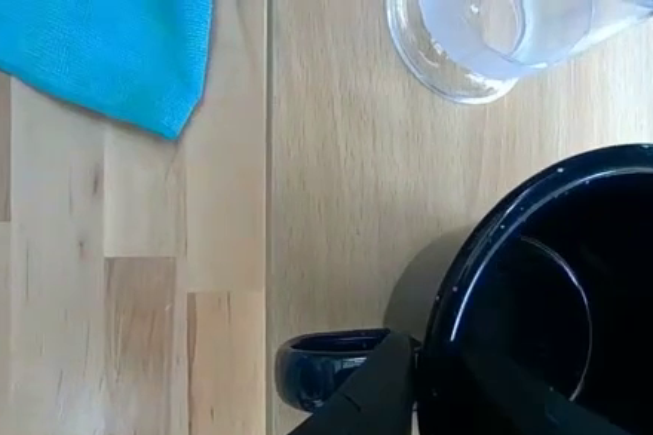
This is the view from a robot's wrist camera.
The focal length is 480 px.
(1) Which way must you shift to be aligned with the black mug @ 644,327: left or right?
Solution: right
(2) What's the depth of the black mug @ 644,327 in this frame (inches)? Digits only.
Solution: 5.6
